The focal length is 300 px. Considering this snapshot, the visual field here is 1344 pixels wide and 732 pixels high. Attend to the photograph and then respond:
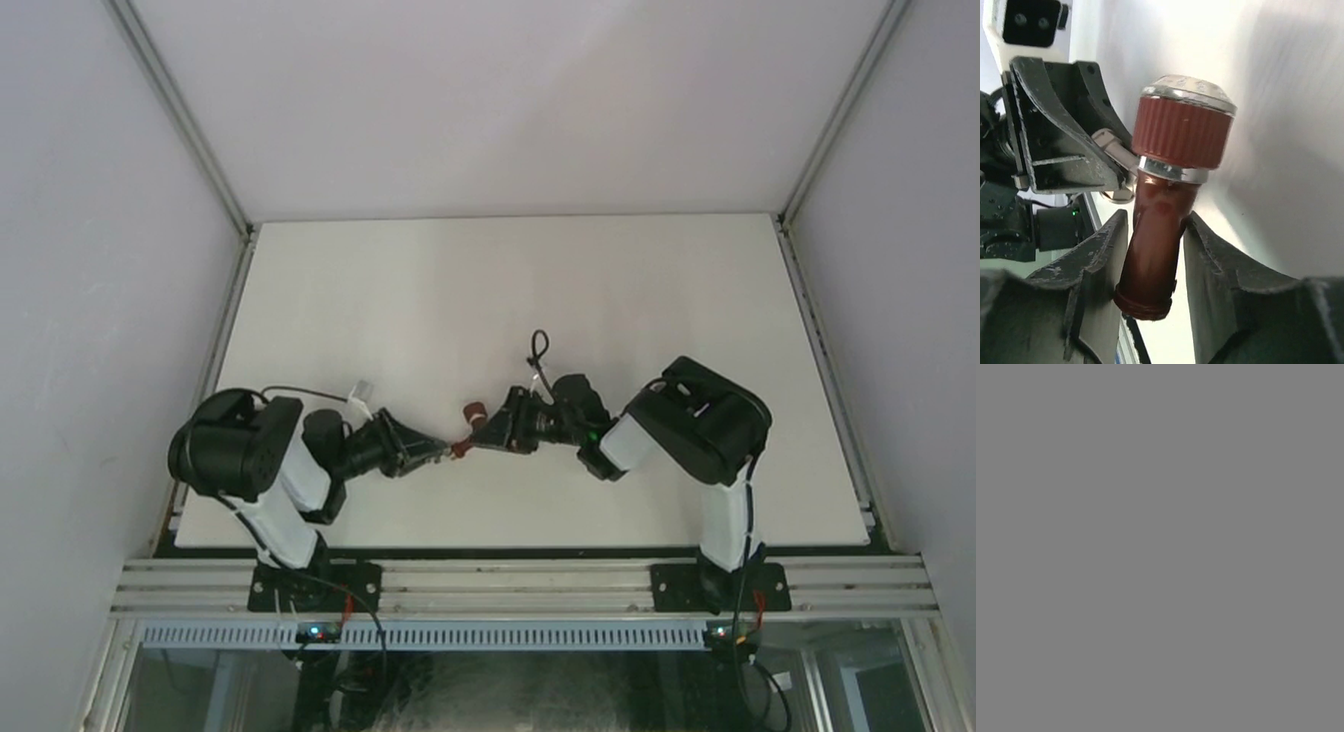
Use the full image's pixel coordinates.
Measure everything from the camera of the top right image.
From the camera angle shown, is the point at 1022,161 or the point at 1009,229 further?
the point at 1009,229

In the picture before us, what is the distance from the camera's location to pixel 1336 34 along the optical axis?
0.098m

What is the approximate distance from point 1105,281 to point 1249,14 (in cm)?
13.0

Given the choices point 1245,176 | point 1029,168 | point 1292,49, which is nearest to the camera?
point 1292,49

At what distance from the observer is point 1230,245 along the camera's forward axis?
99 millimetres

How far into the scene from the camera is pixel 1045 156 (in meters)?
0.217

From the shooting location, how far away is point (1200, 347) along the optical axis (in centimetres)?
8.3

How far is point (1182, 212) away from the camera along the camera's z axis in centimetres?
11.2

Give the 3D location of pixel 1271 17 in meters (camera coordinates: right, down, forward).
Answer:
(0.046, -0.068, 0.122)

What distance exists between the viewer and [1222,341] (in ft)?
0.213

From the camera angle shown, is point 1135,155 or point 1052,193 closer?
point 1135,155

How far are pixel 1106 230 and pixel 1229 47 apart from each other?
0.107m

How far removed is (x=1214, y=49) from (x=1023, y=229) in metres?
0.328

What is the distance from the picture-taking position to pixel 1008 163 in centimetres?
30.2

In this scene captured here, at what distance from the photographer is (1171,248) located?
4.36 inches

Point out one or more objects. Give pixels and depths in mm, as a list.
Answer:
- knob [1181,127]: 101 mm

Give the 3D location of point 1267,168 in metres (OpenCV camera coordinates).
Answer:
(0.045, -0.006, 0.128)

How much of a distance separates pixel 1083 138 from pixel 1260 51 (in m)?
0.117
